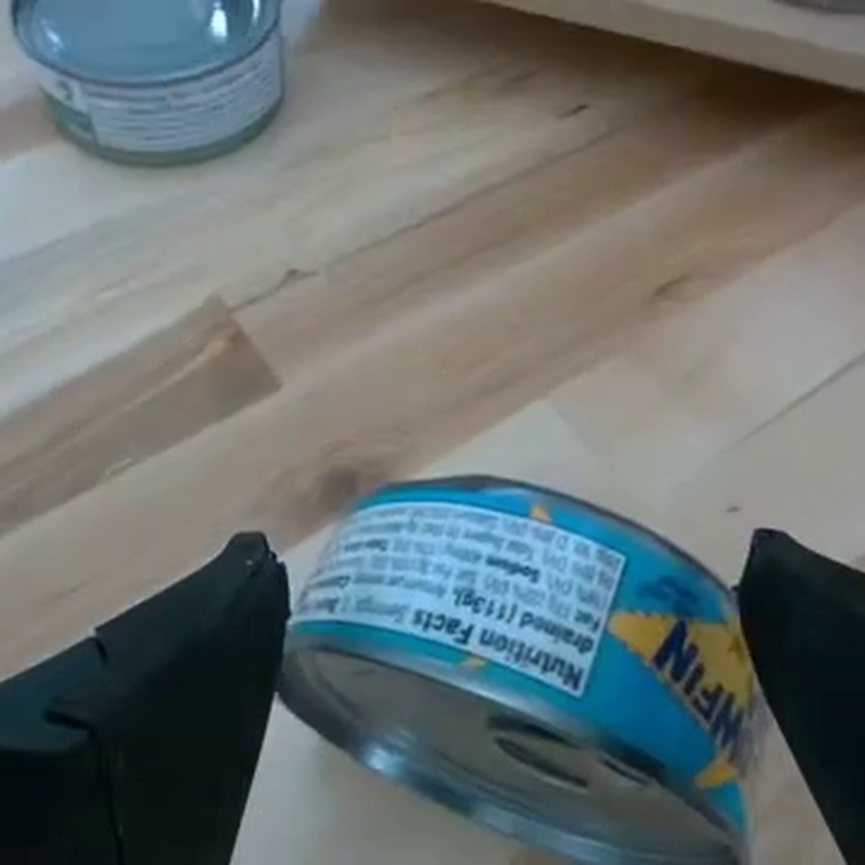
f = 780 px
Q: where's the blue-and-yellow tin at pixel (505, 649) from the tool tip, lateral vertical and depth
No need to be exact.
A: Left by 0 centimeters, down by 1 centimeter and back by 1 centimeter
